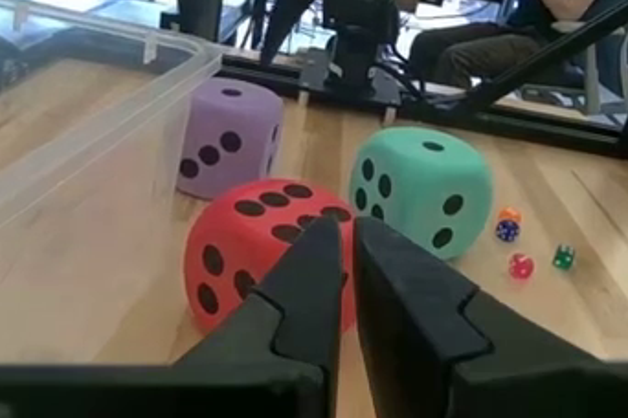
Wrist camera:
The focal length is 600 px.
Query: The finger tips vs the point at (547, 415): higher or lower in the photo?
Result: Higher.
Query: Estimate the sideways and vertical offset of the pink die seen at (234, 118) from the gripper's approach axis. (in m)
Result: Left: 0.06 m and down: 0.08 m.
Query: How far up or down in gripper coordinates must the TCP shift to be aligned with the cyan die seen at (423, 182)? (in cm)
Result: Down: 11 cm.
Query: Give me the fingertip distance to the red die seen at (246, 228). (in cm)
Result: Roughly 20 cm.
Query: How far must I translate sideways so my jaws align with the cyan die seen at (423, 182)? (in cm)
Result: Right: 8 cm.
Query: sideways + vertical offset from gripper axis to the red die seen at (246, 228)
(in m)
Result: Left: 0.04 m and down: 0.09 m.
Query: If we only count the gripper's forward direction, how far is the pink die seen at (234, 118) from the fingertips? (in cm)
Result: Roughly 33 cm.
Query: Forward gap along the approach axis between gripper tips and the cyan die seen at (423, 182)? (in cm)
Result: Roughly 28 cm.
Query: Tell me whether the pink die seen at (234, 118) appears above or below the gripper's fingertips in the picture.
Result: Above.
